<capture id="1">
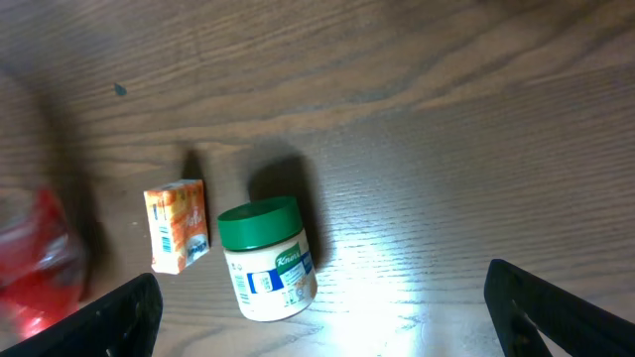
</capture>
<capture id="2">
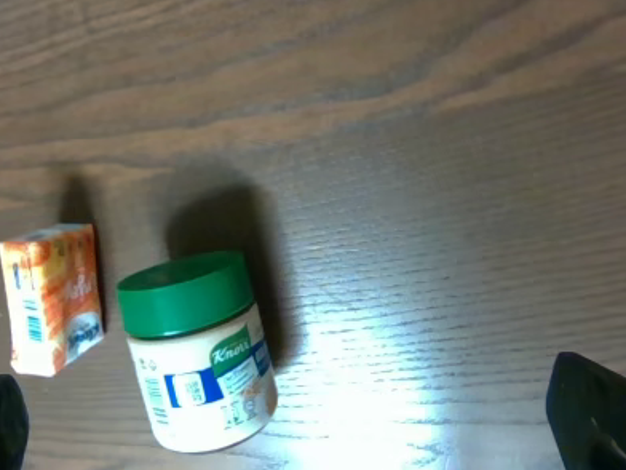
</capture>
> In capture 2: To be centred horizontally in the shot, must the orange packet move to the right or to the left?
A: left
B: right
B
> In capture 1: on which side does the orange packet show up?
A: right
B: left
B
